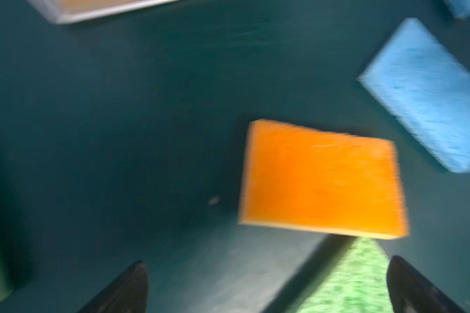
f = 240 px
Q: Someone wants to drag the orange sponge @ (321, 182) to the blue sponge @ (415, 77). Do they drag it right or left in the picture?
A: right
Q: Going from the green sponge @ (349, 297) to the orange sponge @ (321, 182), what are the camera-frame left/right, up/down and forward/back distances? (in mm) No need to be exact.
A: left: 20 mm; up: 76 mm; back: 1 mm
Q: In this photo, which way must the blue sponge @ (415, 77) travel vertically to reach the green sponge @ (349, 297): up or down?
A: down
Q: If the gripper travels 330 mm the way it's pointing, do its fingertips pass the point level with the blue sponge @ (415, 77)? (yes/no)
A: yes
